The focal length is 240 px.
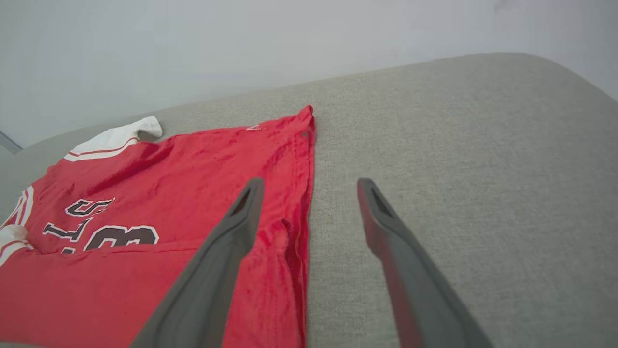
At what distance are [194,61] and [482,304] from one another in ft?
2.059

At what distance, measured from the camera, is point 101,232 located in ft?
0.766

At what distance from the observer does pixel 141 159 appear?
28.7 cm

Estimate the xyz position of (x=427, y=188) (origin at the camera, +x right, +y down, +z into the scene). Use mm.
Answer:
(100, 15, 196)

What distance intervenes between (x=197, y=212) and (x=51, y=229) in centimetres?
17.9

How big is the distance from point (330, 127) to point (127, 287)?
0.243m

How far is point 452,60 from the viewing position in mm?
345

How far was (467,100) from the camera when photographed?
0.264 metres

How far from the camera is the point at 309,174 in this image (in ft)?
0.741

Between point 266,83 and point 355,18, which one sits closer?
point 355,18

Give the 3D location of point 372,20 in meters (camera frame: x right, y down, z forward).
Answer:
(0.127, -0.294, 0.458)

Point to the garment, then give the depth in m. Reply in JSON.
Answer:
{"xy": [145, 193], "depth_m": 0.254}

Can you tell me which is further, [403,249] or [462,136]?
[462,136]

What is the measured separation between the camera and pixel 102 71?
0.563 metres

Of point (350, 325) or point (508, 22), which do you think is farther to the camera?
point (508, 22)

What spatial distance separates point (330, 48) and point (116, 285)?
0.513 m

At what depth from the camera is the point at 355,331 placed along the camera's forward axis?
0.471ft

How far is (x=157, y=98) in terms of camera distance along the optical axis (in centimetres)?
60.2
